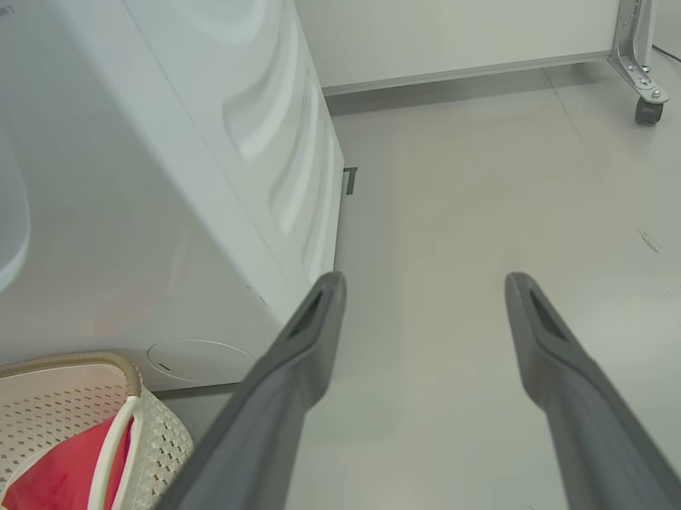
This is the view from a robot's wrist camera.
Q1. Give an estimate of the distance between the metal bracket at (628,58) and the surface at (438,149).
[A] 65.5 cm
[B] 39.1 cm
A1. B

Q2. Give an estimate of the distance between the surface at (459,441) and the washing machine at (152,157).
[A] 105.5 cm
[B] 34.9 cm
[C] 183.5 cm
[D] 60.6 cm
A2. B

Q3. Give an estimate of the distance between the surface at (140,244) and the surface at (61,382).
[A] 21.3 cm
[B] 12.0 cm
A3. A

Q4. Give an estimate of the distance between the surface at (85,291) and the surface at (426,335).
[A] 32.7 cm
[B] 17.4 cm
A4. A

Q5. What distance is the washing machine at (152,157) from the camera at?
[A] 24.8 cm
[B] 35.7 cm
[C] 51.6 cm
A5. A

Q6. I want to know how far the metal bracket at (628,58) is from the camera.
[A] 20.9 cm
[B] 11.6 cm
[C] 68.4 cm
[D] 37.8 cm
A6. C

